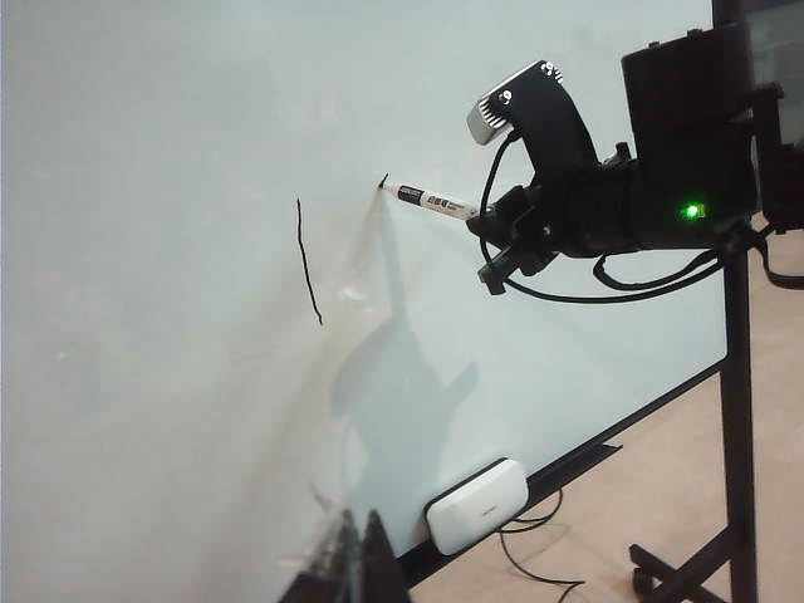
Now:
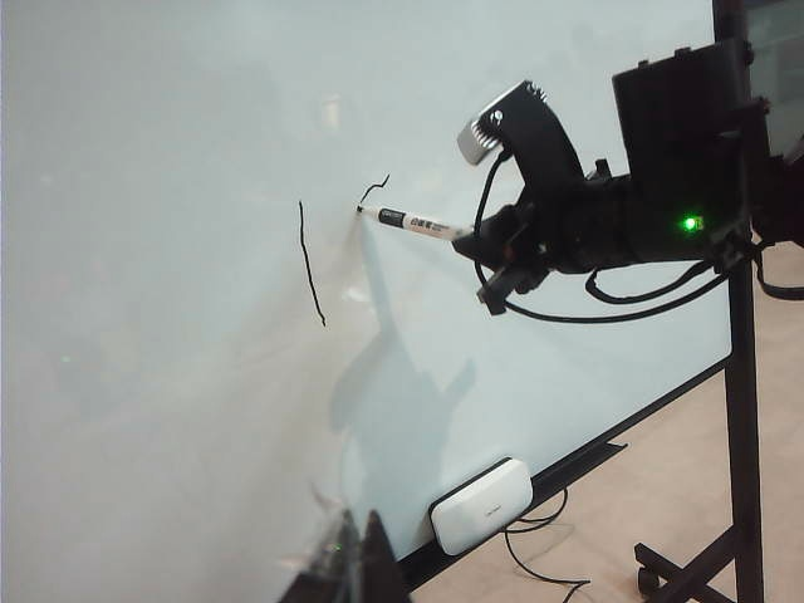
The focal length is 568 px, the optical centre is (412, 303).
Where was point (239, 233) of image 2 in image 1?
[236, 230]
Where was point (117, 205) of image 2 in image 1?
[113, 201]
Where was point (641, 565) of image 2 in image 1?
[636, 566]
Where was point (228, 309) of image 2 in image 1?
[224, 307]
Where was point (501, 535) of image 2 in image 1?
[497, 535]
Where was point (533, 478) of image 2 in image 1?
[529, 478]
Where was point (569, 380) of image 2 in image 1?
[566, 380]
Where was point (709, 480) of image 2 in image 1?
[703, 481]
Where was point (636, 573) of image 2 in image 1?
[631, 573]
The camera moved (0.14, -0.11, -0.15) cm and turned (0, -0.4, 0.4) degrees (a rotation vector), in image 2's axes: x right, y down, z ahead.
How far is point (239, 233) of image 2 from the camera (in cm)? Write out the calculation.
In image 1: (236, 230)
Lens distortion: small
Corrected for the turn = (236, 230) rotated by (0, 0.4, -0.4) degrees = (240, 231)
Disparity in y = 231 − 233 = -2 px, too small to triangulate
Depth by eye ≈ 48.7 cm
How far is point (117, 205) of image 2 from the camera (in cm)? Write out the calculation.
In image 1: (113, 201)
Lens distortion: small
Corrected for the turn = (113, 201) rotated by (0, 0.4, -0.4) degrees = (117, 203)
Disparity in y = 203 − 205 = -2 px, too small to triangulate
Depth by eye ≈ 43.9 cm
